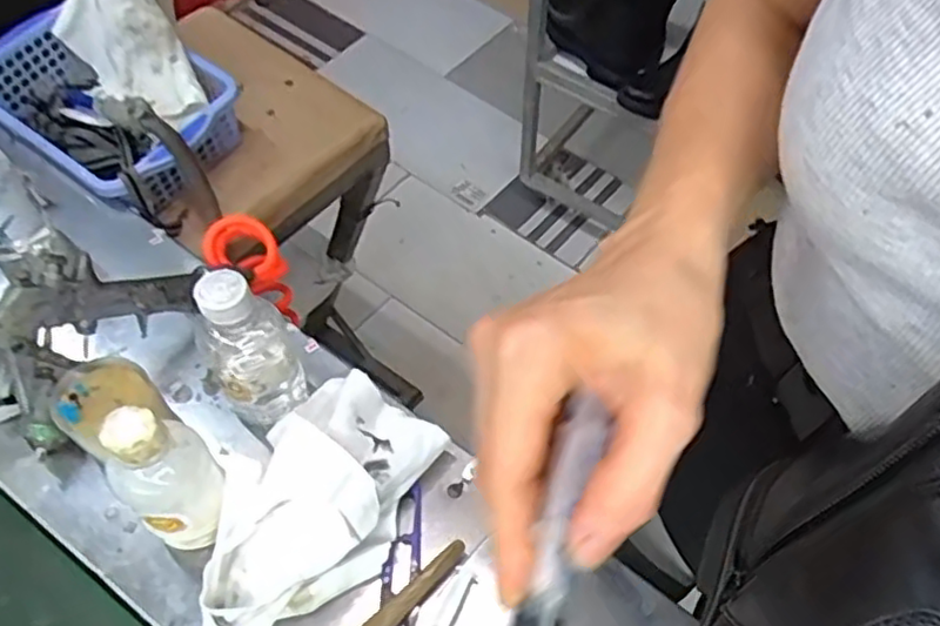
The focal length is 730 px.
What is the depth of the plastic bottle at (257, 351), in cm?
52.2
